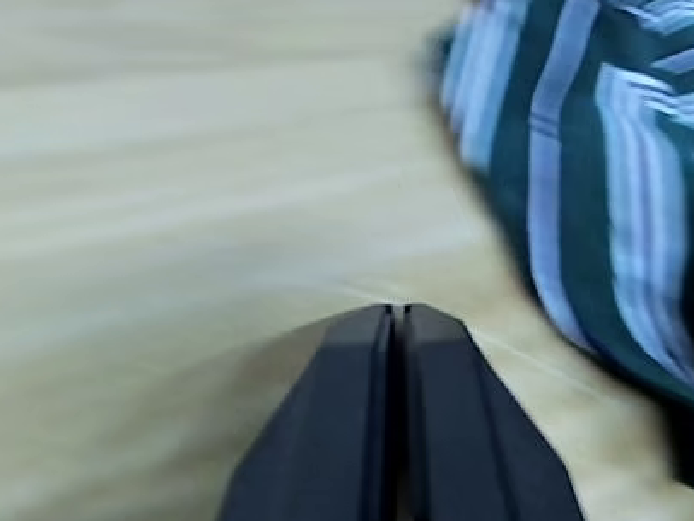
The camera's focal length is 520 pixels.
Relative to the camera, point [272, 236] sits at a depth of 11.6 cm.
The distance from the camera to point [653, 340] is 10.9 cm.
The estimated depth of point [298, 310] from the camera is 10.7 cm.
Along the camera's viewing axis, point [161, 176] is 11.8 cm out.
The distance from point [161, 176] to point [568, 265] is 9.4 cm.
